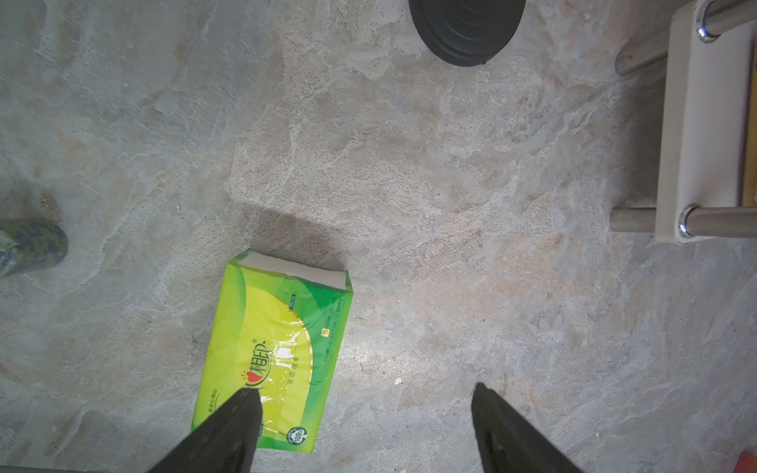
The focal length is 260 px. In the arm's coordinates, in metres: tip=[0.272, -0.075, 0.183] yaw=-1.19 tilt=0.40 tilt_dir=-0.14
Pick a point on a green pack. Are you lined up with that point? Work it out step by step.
Green pack: pixel (285, 302)
Spot straight below the gripper: (339, 302)
Error right in the picture ≈ -0.039 m
Error up in the picture ≈ 0.003 m
Picture right, in the arm's axes = (cos(yaw), sin(yaw)) = (cos(-1.19), sin(-1.19)) = (0.372, -0.928)
Picture up, in the arm's axes = (-sin(yaw), cos(yaw)) = (0.928, 0.372)
Move = error right * picture right + error up * picture up = -0.039 * (0.372, -0.928) + 0.003 * (0.928, 0.372) = (-0.012, 0.037) m
New position = tip + move = (0.272, -0.075) + (-0.012, 0.037) = (0.260, -0.038) m
Distance to move = sqrt((-0.012)^2 + 0.037^2) = 0.039 m
Lined up (within 0.02 m)? 0.039 >= 0.02, so no
